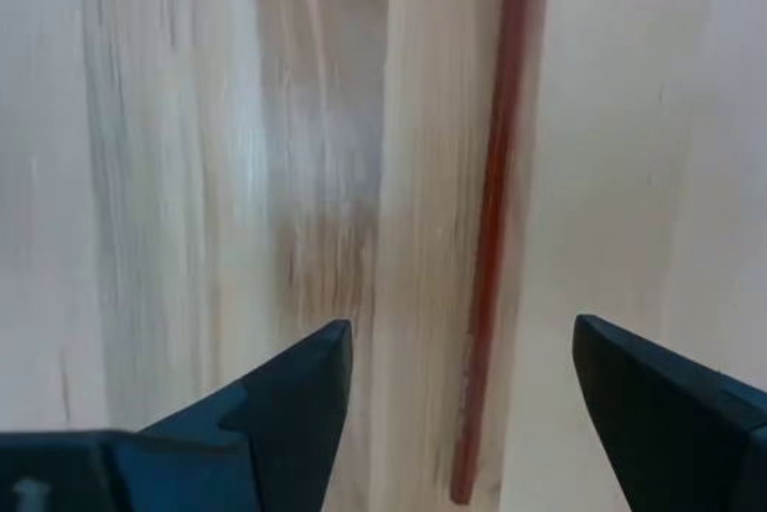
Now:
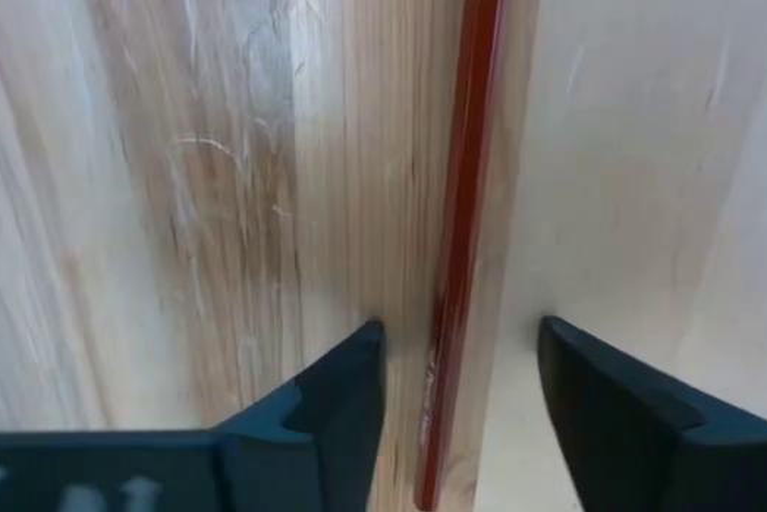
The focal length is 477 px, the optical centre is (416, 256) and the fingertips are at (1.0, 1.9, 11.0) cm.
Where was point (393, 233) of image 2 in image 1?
[440, 273]
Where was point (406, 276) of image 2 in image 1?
[448, 305]
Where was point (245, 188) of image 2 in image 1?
[344, 240]
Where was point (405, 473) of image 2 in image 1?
[444, 470]
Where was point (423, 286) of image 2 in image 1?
[462, 313]
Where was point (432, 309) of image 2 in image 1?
[466, 330]
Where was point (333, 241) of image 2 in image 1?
[399, 277]
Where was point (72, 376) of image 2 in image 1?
[198, 372]
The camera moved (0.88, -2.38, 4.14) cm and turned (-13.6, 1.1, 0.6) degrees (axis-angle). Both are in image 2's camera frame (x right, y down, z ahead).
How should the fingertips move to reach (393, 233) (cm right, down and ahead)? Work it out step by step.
Same point in image 1: (440, 273)
Lens distortion: small
Corrected for the turn = (440, 273) rotated by (13.6, -1.1, -0.6) degrees = (431, 158)
Parallax in y = 158 - 233 = -75 px
Pixels from centre = 158 - 256 = -98 px
Depth = (focal length · move down - pixels from centre · move ahead) / parallax = (477 · (-2.38) - (-98) · 4.14) / (-75) = (-1135.26 - (-405.72)) / (-75) = -729.54 / (-75) = 9.7 cm
Right of the camera = (x - centre x) · depth / focal length = (393 - 416) · 9.7 / 477 = -0.5 cm
Down from the camera = (y - centre y) · depth / focal length = (233 - 256) · 9.7 / 477 = -0.5 cm
From the fingertips = (right, down, depth) - fingertips = (-0.5, -0.5, 9.7) - (1.0, 1.9, 11.0) = (-1.5, -2.4, -1.3) cm
Would closing now pinch that exact spot? no
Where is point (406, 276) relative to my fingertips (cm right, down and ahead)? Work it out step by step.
Same point in image 1: (448, 305)
Lens distortion: small
Corrected for the turn = (448, 305) rotated by (13.6, -1.1, -0.6) degrees = (439, 191)
Parallax in y = 191 - 276 = -85 px
Pixels from centre = 191 - 256 = -65 px
Depth = (focal length · move down - pixels from centre · move ahead) / parallax = (477 · (-2.38) - (-65) · 4.14) / (-85) = (-1135.26 - (-269.1)) / (-85) = -866.16 / (-85) = 10.2 cm
Right of the camera = (x - centre x) · depth / focal length = (406 - 416) · 10.2 / 477 = -0.2 cm
Down from the camera = (y - centre y) · depth / focal length = (276 - 256) · 10.2 / 477 = 0.4 cm
From the fingertips = (right, down, depth) - fingertips = (-0.2, 0.4, 10.2) - (1.0, 1.9, 11.0) = (-1.2, -1.5, -0.8) cm
Would closing now pinch that exact spot? maybe
